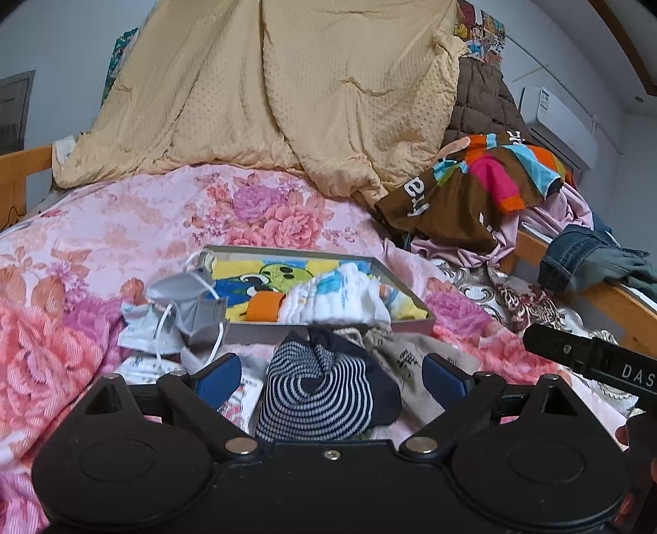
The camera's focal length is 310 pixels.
What is the direct line distance between the striped sock @ (324, 390) and the bed @ (102, 229)? Answer in a sentence.
=> The real-world distance between the striped sock @ (324, 390) and the bed @ (102, 229) is approximately 418 millimetres.
The striped sock @ (324, 390) closer than 160 millimetres to the lens? (Y/N)
=> N
Could you estimate how far the bed @ (102, 229) is from the camera? Answer in a sentence.
=> The bed @ (102, 229) appears at a camera distance of 378 millimetres.
Which is the closer of the two, pixel (195, 111) or pixel (268, 430)? Answer in a sentence.
=> In this photo, of pixel (195, 111) and pixel (268, 430), the one closer to the camera is pixel (268, 430).
What distance separates pixel (320, 224) from pixel (268, 430)? Answer in a sentence.
=> As the crow flies, pixel (320, 224) to pixel (268, 430) is 586 millimetres.
Estimate how far from the lens pixel (422, 335) is. Answer in a sentence.
=> Relative to the camera, pixel (422, 335) sits at a depth of 363 millimetres.
Which one is farther, camera-wise: pixel (272, 94) or pixel (349, 396)? Answer in a sentence.
=> Of pixel (272, 94) and pixel (349, 396), the one farther from the camera is pixel (272, 94).
Determine the distance from pixel (195, 111) to pixel (349, 396). Answer in a sentence.
=> The vector from pixel (195, 111) to pixel (349, 396) has a length of 873 millimetres.
